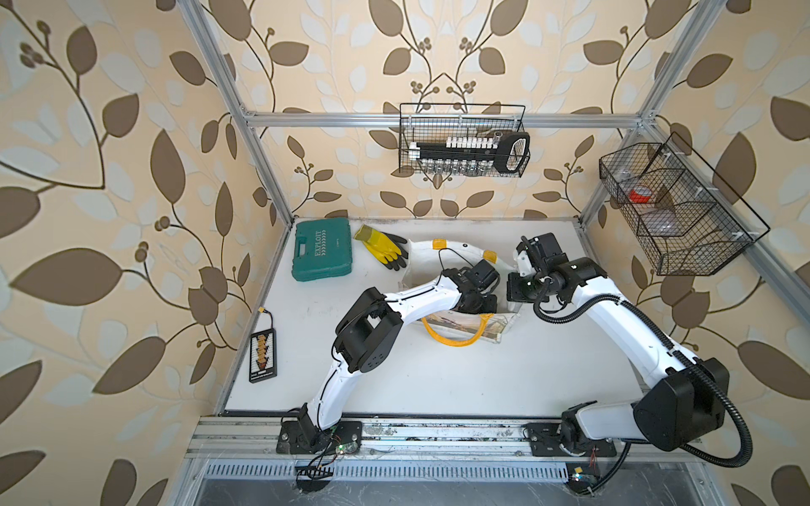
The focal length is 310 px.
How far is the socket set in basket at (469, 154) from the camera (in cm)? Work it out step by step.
Edges: (469, 136), (469, 173)
Real span ≈ 10.4 cm
Span in the image = 173 - 136 = 37 px
Depth = focal length · real span / span in the image = 310 · 10.4 / 37 = 87.1 cm
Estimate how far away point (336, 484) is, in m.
0.697
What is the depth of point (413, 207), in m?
1.226
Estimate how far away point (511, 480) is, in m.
0.700
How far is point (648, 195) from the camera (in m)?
0.827
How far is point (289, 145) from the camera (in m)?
1.025
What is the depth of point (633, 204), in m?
0.843
